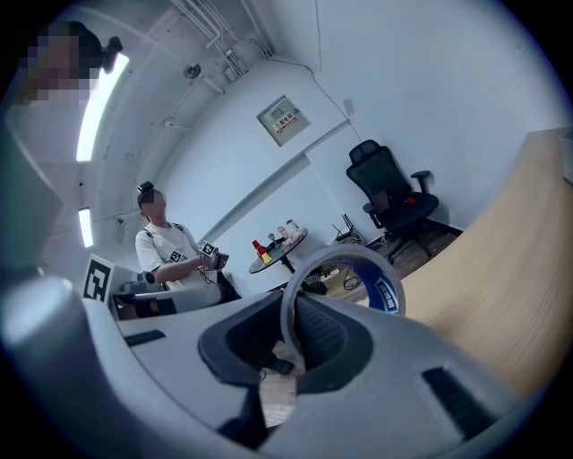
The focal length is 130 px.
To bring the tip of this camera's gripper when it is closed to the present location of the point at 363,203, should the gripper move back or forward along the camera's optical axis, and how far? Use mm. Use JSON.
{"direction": "forward", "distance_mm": 1370}

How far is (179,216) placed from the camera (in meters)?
2.153

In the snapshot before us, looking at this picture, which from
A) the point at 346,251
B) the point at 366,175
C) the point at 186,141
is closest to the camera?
the point at 346,251

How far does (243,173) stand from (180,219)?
162.9 cm

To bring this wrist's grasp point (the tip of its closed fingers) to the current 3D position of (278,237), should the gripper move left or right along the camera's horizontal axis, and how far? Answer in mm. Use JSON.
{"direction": "left", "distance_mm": 115}

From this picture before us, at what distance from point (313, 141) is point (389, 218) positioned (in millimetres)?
1181

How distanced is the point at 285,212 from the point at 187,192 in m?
1.757

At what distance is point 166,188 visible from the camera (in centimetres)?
209.9

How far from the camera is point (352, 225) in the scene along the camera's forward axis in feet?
5.153

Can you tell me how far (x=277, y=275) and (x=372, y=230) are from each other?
5.048ft

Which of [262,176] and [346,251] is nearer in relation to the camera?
[346,251]

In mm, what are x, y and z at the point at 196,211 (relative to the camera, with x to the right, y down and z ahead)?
(-1544, -234, 2022)

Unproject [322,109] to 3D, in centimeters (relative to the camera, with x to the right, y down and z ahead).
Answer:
(42.7, -139.2, 130.4)

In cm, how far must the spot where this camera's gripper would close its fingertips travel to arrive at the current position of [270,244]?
168.2

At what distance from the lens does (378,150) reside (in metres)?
1.125

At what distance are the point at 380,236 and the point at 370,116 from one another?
4.509 feet

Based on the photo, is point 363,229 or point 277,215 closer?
point 363,229

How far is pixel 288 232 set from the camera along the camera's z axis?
1611 mm

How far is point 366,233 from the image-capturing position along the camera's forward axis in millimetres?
1543

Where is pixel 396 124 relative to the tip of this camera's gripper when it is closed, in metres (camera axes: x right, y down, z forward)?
(0.928, -0.907, 0.680)

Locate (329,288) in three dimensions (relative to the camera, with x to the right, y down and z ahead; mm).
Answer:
(499, 744, 1453)

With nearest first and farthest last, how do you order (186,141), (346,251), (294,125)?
1. (346,251)
2. (294,125)
3. (186,141)

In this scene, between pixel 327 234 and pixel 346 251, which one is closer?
pixel 346 251

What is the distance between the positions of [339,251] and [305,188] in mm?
1666

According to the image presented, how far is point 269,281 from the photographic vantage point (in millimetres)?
2123

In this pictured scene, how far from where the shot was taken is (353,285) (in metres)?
1.268

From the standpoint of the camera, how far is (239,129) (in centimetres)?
157.4
